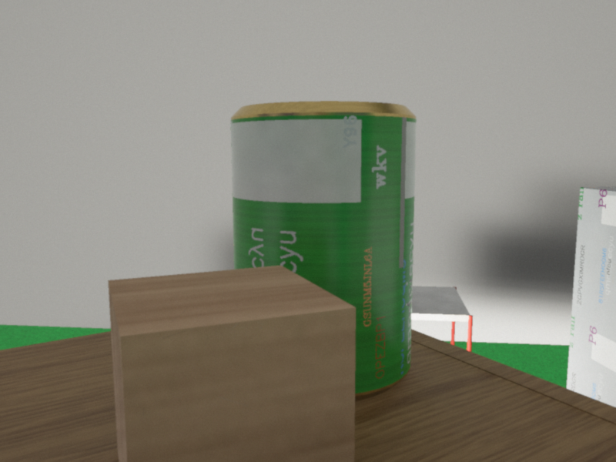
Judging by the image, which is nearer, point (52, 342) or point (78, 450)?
point (78, 450)

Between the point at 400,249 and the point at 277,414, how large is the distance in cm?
9.4

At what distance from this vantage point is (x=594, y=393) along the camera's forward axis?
0.547 meters

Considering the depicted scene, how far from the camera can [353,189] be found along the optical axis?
0.627 feet

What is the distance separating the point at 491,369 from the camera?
0.774ft

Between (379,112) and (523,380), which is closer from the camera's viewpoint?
(379,112)

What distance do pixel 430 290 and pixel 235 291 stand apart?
1198 mm

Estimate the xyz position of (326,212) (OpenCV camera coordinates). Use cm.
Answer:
(0.6, -0.6, 19.1)

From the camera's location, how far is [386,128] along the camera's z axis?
19.3 centimetres

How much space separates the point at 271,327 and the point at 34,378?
0.496 feet

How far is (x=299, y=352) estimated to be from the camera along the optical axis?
13.1 cm

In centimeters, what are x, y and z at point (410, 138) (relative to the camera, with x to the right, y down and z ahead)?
(3.8, -3.4, 20.6)

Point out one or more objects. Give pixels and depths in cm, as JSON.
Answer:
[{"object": "block", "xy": [232, 368], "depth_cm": 12.5}]

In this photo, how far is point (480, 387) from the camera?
0.219 m

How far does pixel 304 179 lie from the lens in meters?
0.190

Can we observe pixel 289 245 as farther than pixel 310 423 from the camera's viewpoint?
Yes

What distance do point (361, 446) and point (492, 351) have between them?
452.4 cm

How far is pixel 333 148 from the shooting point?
188 millimetres
